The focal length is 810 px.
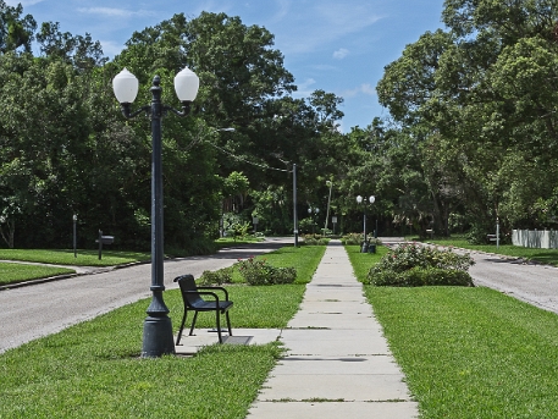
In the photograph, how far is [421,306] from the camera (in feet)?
51.2

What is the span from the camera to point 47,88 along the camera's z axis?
146 feet

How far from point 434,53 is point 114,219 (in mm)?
20064

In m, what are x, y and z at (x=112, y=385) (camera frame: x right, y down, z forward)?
(-1.60, 1.70, 7.87)

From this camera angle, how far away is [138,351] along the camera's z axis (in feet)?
33.6

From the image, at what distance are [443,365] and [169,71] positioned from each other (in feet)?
171

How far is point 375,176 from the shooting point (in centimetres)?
7866

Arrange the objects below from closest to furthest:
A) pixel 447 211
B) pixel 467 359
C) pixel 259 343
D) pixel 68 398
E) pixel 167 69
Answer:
pixel 68 398, pixel 467 359, pixel 259 343, pixel 167 69, pixel 447 211

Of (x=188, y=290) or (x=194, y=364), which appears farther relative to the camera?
(x=188, y=290)

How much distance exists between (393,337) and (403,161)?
220 feet

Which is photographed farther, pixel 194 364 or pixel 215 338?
pixel 215 338

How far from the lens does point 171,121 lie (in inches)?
1865

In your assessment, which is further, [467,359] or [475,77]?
[475,77]

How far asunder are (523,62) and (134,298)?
20.3 m

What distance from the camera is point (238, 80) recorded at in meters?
71.4

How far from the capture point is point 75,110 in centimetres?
4434

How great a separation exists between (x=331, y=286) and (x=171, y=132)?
27727 mm

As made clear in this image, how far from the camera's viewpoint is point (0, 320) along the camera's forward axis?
49.2ft

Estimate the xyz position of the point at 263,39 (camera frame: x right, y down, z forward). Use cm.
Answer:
(-134, -1478, 7128)

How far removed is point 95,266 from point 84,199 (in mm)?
14317

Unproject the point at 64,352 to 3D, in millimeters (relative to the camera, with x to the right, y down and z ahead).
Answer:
(-2665, 1781, 10182)

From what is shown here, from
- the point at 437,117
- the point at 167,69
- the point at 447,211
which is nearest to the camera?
the point at 437,117

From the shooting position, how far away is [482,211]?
63.9 meters
